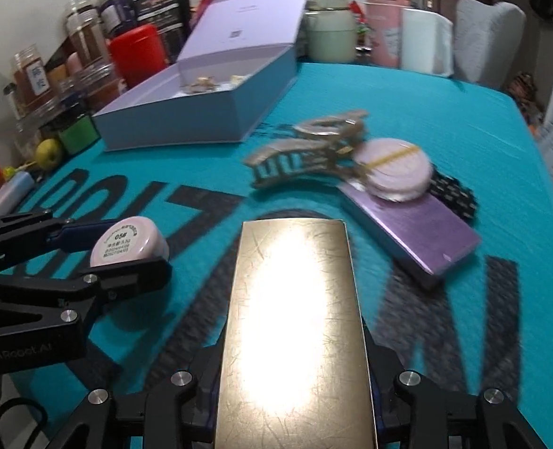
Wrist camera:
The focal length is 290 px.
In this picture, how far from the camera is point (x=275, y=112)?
Around 33.0 centimetres.
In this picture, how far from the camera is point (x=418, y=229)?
Around 15.4 centimetres.
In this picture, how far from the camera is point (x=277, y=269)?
Around 10.6 centimetres.
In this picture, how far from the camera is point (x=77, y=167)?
Around 34.7 centimetres.
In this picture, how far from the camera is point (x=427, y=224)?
Around 15.5 centimetres.
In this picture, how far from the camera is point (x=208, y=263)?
Around 17.9 centimetres.
